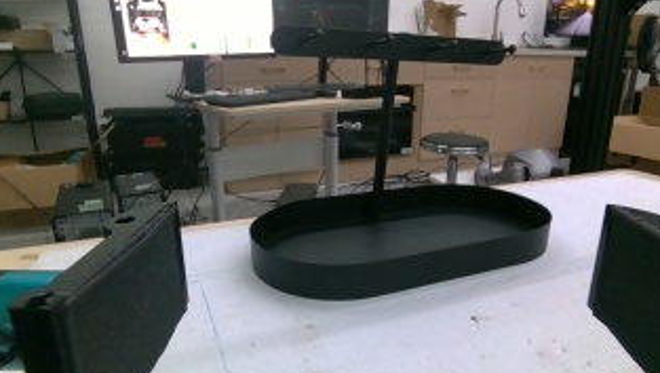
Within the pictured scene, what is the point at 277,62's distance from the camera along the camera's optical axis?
2.645 meters

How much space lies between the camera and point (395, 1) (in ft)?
11.007

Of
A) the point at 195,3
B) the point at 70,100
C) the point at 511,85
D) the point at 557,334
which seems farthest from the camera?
the point at 511,85

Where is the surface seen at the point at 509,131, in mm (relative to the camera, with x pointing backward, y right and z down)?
(-3375, 1333, -407)

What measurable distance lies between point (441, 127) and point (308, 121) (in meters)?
1.008

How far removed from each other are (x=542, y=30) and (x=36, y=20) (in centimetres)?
366.0

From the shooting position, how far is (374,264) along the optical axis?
33.9cm

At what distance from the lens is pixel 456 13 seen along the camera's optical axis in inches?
135.13

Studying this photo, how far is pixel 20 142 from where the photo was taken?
9.226 ft

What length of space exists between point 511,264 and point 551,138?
353.2 cm

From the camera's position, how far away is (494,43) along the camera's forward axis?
46.4cm

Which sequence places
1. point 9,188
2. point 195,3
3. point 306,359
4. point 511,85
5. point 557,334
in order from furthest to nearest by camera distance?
1. point 511,85
2. point 9,188
3. point 195,3
4. point 557,334
5. point 306,359

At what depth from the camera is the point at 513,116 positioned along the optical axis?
3354 mm

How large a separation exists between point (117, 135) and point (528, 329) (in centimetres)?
271.5

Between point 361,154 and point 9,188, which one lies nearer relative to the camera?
point 9,188

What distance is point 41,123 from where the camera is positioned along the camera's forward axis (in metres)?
2.826

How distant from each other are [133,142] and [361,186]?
138.8 cm

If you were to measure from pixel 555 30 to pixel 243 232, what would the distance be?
3995mm

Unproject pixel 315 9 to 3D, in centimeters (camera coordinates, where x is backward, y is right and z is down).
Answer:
(-198.3, -6.2, -75.8)

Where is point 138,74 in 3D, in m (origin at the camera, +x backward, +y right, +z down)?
(-2.945, -1.213, -0.707)

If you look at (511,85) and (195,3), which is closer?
(195,3)

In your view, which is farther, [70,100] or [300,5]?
[70,100]

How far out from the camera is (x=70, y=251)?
1.445 feet
